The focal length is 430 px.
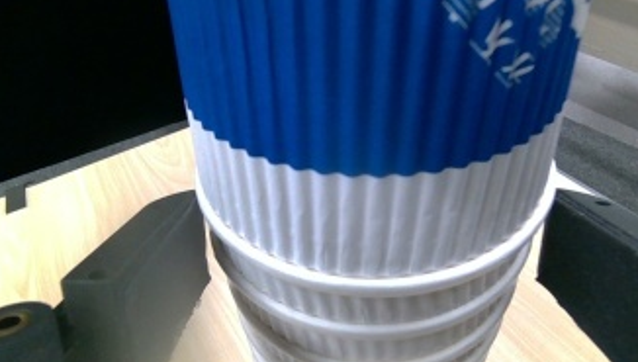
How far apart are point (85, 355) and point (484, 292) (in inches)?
2.48

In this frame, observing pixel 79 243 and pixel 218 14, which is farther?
pixel 79 243

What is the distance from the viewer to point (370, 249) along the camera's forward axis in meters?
0.06

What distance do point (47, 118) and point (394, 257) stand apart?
137.7 centimetres

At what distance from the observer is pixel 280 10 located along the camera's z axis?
1.65 inches

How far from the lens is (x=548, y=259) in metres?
0.09

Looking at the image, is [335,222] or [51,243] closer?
[335,222]

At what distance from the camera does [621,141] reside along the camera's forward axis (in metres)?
1.48

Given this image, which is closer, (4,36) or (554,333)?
(554,333)

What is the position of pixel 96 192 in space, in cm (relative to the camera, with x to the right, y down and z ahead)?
(-25.9, 1.4, 50.4)

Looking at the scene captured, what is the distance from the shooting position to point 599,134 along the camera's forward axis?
152.3 centimetres

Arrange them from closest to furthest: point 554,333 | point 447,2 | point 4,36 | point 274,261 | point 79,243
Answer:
point 447,2
point 274,261
point 554,333
point 79,243
point 4,36

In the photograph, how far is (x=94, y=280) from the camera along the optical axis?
6.4 cm

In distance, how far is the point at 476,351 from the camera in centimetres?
8.1

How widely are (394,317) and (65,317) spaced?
0.164 feet

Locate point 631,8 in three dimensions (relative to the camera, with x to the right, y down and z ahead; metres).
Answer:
(1.011, -0.558, 1.335)

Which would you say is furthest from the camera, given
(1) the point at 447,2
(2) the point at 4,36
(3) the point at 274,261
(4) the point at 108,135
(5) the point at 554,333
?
(4) the point at 108,135

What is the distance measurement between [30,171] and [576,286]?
1.50 m

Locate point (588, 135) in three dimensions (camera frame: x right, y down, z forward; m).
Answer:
(0.991, -0.166, 1.524)

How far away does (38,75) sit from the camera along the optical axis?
1114mm

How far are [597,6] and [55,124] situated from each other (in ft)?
5.78

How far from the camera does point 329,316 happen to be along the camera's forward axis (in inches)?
2.53
